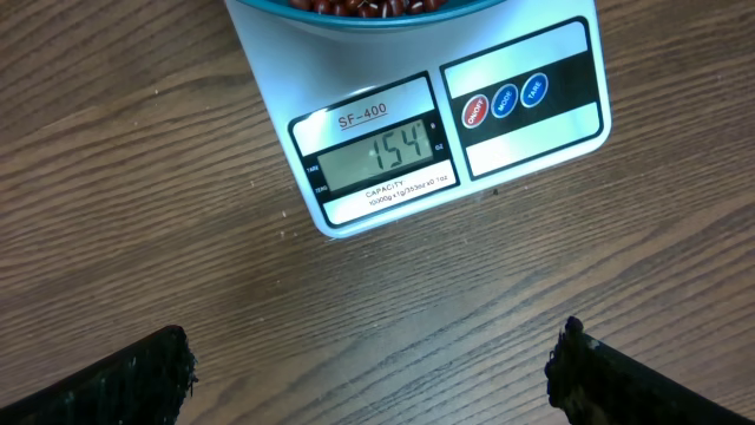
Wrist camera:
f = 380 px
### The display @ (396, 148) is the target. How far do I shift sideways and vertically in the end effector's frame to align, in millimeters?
Move the gripper 9 mm right and 20 mm up.

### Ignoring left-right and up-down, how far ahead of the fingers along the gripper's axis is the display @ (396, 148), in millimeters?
Close to 105 mm.

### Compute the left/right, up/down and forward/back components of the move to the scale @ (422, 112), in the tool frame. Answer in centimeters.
Measured from the fingertips in the gripper's own frame, the scale @ (422, 112) lies 2.1 cm right, 3.6 cm up and 10.9 cm forward.

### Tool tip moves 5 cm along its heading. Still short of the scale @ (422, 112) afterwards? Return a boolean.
True

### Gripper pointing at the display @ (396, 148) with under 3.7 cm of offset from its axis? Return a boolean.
True

